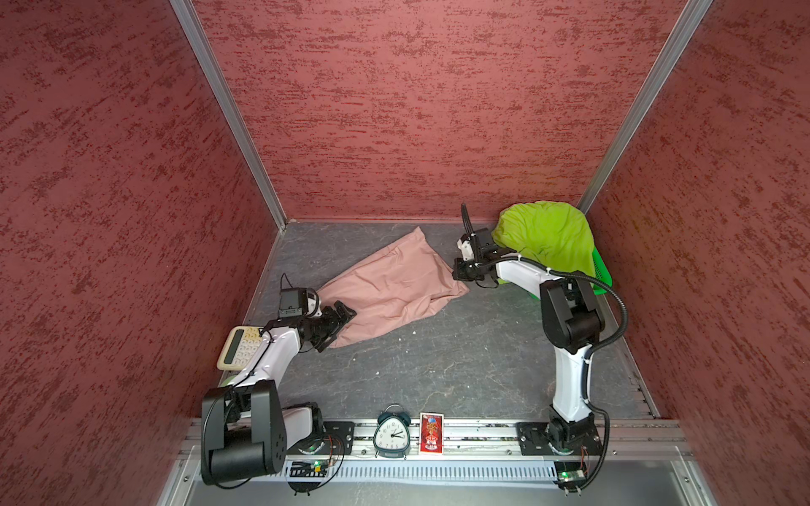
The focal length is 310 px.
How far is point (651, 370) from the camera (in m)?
0.873
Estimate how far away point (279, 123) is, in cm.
95.1
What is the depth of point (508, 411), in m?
0.801
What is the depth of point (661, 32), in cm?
76.9
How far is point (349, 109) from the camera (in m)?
0.906
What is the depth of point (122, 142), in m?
0.581
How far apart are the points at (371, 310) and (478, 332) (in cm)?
33.7
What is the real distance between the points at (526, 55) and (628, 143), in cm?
45.3
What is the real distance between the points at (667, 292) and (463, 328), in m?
0.557
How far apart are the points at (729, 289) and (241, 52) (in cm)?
128.6
